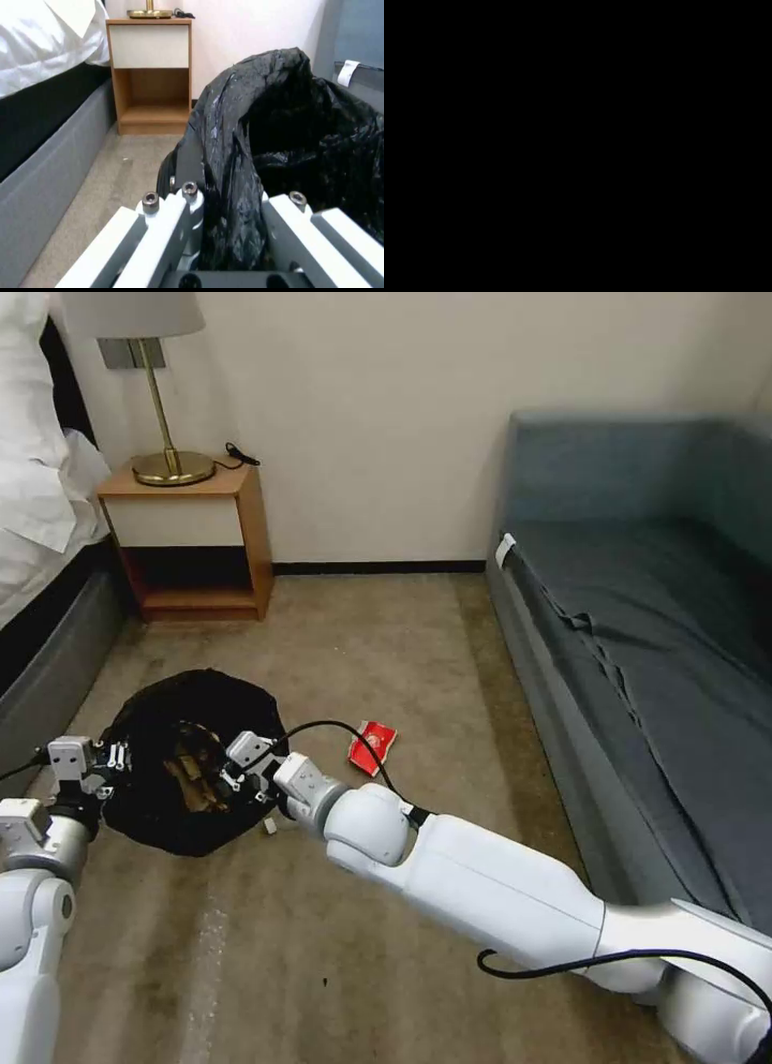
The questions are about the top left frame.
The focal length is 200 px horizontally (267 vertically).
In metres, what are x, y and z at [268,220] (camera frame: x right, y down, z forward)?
(0.035, 0.026, 0.088)

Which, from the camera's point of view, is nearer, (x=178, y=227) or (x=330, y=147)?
(x=178, y=227)

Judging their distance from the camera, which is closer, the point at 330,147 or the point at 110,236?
the point at 110,236

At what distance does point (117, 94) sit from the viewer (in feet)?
3.308

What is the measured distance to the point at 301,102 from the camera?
0.193 m

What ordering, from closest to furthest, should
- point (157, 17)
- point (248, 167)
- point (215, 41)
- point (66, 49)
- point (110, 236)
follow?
point (110, 236), point (248, 167), point (66, 49), point (157, 17), point (215, 41)

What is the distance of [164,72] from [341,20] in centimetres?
103.0

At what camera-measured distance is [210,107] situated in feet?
0.406

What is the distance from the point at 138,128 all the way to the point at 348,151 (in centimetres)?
98.9

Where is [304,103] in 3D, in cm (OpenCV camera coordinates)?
(11.2, -3.0, 19.3)

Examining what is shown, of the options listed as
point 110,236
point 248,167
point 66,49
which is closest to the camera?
point 110,236

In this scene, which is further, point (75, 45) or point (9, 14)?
point (75, 45)

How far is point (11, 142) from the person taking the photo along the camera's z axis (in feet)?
1.639

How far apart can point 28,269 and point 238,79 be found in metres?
0.659

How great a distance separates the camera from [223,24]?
120.4 centimetres

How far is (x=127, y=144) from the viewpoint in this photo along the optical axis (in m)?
1.005

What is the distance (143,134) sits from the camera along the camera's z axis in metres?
1.087

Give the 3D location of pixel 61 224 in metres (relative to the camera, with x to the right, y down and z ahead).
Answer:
(-0.422, 0.196, 0.629)

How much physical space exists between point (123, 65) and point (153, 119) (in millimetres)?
255

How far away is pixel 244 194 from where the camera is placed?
0.310ft

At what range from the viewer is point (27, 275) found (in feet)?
1.667

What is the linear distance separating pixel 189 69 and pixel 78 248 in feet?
2.361

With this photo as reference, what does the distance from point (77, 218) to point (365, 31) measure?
1.544 m
